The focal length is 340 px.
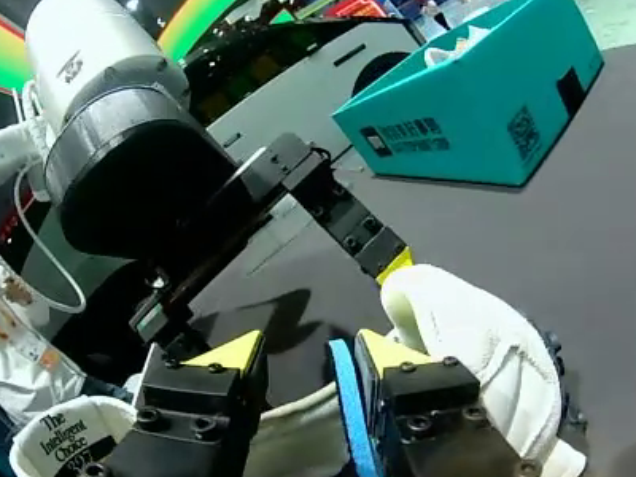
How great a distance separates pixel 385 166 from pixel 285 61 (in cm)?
221.6

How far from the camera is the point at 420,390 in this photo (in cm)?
7.5

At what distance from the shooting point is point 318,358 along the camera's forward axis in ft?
1.015

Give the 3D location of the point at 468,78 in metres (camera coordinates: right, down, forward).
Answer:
(0.131, -0.136, 0.247)

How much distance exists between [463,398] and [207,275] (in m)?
0.139

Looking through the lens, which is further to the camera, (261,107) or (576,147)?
(261,107)

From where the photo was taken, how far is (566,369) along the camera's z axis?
0.138 meters

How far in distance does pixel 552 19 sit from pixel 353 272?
400 mm

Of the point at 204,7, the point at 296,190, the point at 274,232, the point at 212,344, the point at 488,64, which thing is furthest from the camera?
the point at 204,7

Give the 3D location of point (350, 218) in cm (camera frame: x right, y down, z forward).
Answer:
(1.5, -0.9, 15.4)

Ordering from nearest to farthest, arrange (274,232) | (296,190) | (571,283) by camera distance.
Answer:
(296,190) < (571,283) < (274,232)

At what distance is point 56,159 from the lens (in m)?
0.091

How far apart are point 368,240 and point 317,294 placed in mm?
275

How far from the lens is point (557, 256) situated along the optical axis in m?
0.199

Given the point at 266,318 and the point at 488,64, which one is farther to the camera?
the point at 266,318

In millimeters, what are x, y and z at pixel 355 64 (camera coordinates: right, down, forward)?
(310, -1404, 2466)

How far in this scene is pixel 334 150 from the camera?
101.28 inches

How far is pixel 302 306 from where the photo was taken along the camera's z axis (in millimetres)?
414

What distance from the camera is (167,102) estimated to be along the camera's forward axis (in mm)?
113

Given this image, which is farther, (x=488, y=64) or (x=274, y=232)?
(x=274, y=232)

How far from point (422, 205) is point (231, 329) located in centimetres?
33.8

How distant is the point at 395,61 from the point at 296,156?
2865 millimetres

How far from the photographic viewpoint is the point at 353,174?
0.738 m
